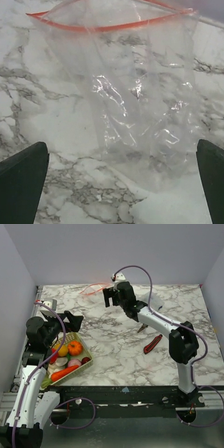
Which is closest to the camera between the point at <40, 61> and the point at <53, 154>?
point at <53, 154>
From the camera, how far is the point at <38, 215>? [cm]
31.6
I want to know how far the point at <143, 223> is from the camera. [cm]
30.0
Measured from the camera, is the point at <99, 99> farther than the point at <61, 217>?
Yes
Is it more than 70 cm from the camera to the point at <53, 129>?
No
